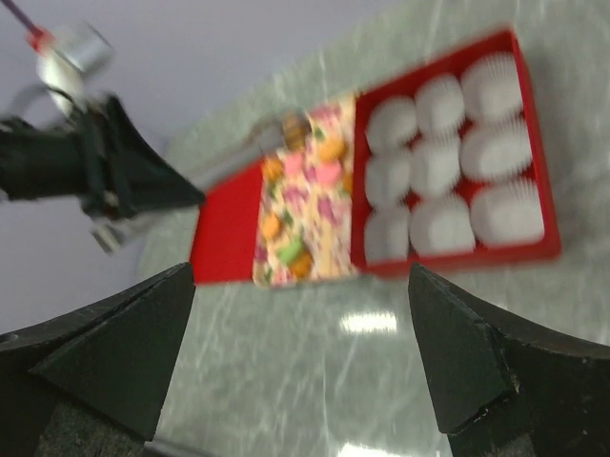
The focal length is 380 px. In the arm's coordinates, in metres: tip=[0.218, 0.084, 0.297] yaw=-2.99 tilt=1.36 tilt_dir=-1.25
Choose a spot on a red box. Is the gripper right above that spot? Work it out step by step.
Red box: at (502, 42)
Where the gripper would land: (510, 343)
Offset right in the picture ≈ 0.067 m (measured parallel to the ground, though from here the point appears left of the landing spot)
Offset up in the picture ≈ 0.313 m
Picture right, in the arm's axes = (cos(yaw), sin(yaw)) = (cos(-2.99), sin(-2.99)) = (-0.989, -0.151)
Picture up, in the arm's axes = (-sin(yaw), cos(yaw)) = (0.151, -0.989)
Move = offset right × picture right + offset up × picture up = 0.067 × (-0.989, -0.151) + 0.313 × (0.151, -0.989) = (-0.019, -0.320) m
Goal = tip + move = (0.218, 0.084) + (-0.019, -0.320) = (0.199, -0.236) m
Distance to move = √((-0.019)² + (-0.320)²) = 0.321 m
Lined up (within 0.02 m)? 0.321 ≥ 0.02, so no
